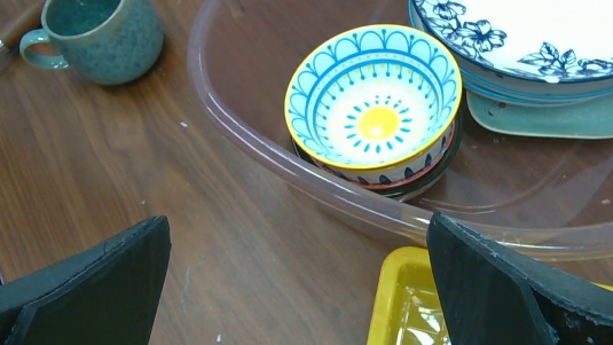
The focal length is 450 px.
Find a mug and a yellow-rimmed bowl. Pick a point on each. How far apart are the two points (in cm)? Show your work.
Mug: pixel (102, 25), depth ≈ 42.1 cm
Yellow-rimmed bowl: pixel (372, 100), depth ≈ 36.1 cm
Gap across the image ≈ 25.7 cm
Depth gap = 42.1 - 36.1 = 6.0 cm
Total distance = √(gap across the image² + depth gap²) = √(25.7² + 6.0²) = 26.4 cm
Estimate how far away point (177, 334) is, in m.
0.375
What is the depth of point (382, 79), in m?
0.360
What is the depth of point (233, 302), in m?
0.377
